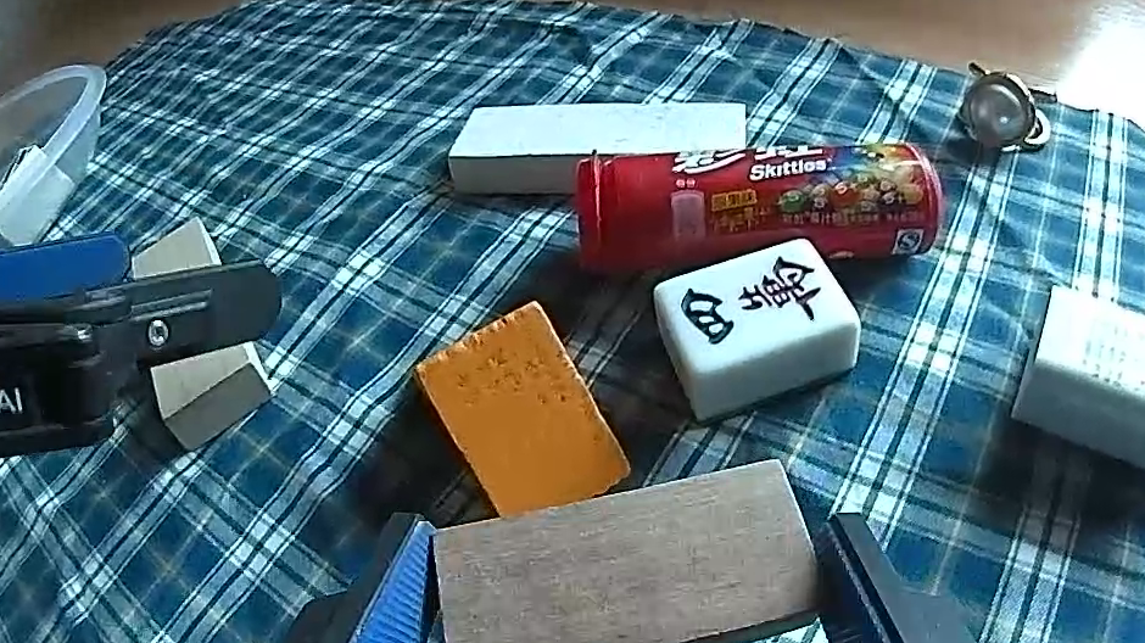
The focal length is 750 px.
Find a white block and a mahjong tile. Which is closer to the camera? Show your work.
White block: pixel (598, 132), depth ≈ 22.2 cm
Mahjong tile: pixel (757, 339), depth ≈ 15.5 cm
Depths: 15.5 < 22.2
Closer to the camera: mahjong tile
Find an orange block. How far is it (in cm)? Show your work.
Location: (526, 406)
Endpoints: (459, 457), (588, 385)
Size in the image = √((588 − 459)² + (457 − 385)²) = 148 px
True size ≈ 3.1 cm
Depth = focal length × true size ÷ size in the image = 750 × 3.1 ÷ 148 = 15.7 cm
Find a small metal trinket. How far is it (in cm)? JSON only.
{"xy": [1000, 115], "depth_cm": 21.2}
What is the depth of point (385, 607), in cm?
9.1
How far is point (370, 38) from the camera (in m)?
0.34
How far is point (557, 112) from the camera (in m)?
0.23
